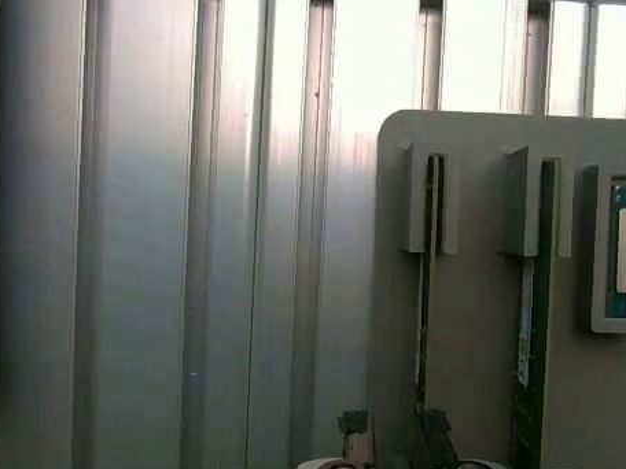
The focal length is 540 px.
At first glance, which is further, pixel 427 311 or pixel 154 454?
pixel 154 454

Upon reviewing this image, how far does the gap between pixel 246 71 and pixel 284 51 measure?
0.016 m

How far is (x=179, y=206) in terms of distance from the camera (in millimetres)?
199

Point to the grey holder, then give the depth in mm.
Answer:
(474,146), 187 mm

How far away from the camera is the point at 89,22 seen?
202 millimetres

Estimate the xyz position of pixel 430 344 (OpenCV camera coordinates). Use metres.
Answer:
(0.041, 0.038, 0.183)

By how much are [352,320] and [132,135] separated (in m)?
0.103

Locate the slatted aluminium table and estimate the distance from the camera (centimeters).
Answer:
(198, 257), 19.9 centimeters

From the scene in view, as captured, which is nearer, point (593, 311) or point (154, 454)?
point (593, 311)

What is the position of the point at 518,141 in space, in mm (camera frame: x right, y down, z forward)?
(73, -33, 186)

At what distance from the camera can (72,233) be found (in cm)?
20.1

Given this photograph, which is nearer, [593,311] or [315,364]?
[593,311]

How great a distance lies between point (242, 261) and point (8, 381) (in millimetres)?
94

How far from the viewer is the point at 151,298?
0.199m

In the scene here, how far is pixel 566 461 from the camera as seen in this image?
0.184 meters

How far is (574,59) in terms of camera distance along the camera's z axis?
0.192 meters

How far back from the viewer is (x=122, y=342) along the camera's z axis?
0.655ft

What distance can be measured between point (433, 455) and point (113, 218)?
14.1 centimetres

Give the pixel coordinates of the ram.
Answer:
(526, 325)

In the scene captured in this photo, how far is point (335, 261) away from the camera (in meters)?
0.195
